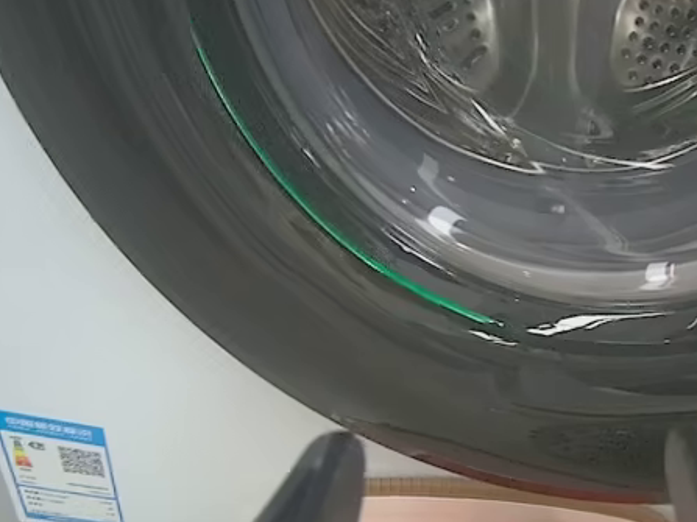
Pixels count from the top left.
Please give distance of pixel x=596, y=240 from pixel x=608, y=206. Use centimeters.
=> About 2.0 centimetres apart.
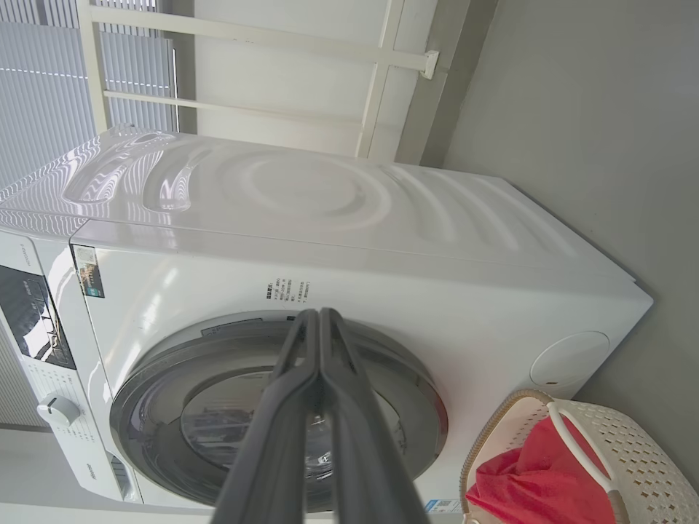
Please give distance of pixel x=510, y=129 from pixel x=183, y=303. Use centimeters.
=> About 84.1 centimetres apart.
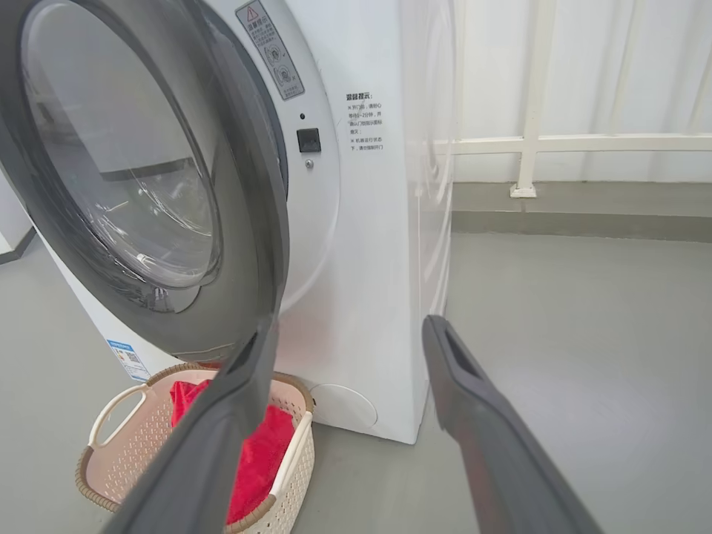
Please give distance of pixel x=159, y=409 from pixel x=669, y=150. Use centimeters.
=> About 147.0 centimetres apart.
